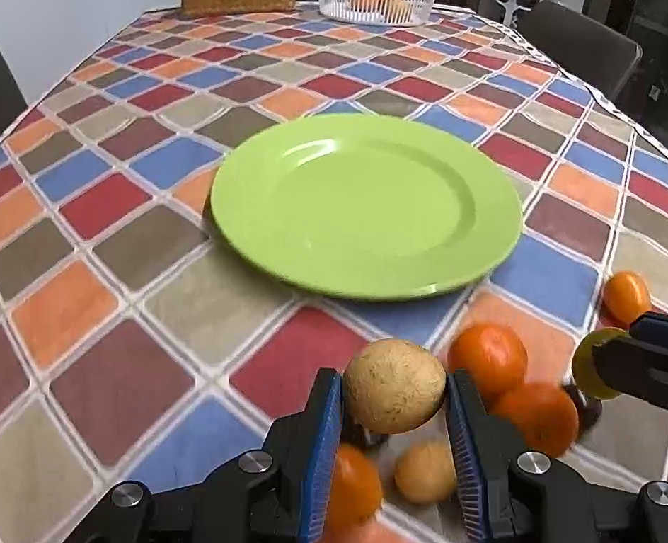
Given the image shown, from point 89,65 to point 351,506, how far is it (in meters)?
0.756

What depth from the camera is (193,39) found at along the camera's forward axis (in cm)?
66.5

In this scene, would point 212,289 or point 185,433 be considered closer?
point 185,433

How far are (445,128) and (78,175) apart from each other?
0.364 metres

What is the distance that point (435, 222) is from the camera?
299mm

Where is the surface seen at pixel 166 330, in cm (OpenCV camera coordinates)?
(-9.5, 3.3, 23.2)

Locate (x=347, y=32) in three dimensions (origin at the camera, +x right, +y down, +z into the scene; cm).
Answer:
(1.3, -42.7, 69.6)

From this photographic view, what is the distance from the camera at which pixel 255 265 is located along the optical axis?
0.798 feet

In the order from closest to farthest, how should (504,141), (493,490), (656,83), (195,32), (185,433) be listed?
(493,490), (185,433), (504,141), (195,32), (656,83)

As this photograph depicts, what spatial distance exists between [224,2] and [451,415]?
0.961 metres

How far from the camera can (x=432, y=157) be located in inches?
13.79

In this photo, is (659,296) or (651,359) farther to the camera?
(659,296)

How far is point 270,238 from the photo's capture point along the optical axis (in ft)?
0.869

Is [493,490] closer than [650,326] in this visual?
Yes

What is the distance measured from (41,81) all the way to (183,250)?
1377mm

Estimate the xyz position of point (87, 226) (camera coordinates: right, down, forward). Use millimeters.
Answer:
(-191, -33, 295)

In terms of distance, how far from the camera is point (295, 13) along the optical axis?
2.652 ft

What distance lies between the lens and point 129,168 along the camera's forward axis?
0.352 m

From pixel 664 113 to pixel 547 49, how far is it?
3.441 ft

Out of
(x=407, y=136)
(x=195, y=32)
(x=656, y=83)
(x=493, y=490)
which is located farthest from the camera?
(x=656, y=83)

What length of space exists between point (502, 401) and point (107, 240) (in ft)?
0.895

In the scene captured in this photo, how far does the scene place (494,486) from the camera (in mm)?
74

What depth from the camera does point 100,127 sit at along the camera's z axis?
1.364 ft
